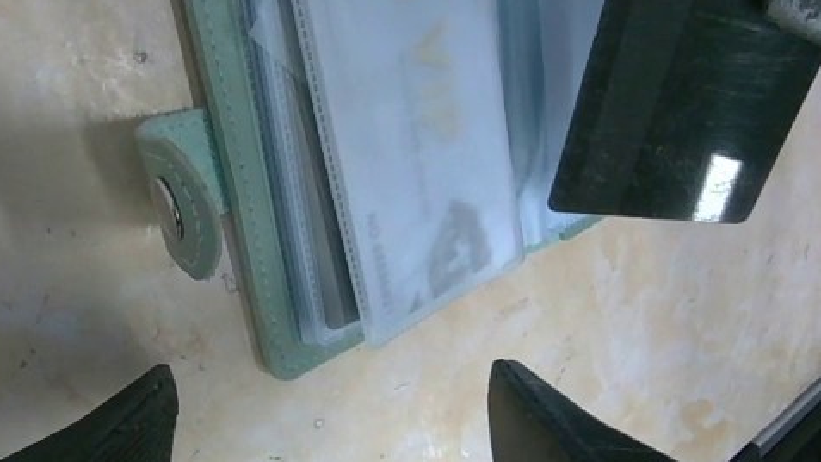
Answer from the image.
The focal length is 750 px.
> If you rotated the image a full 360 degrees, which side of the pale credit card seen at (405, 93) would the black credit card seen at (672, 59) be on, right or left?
Right
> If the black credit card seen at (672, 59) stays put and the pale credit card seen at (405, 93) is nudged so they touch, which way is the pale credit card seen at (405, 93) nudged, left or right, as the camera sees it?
Right
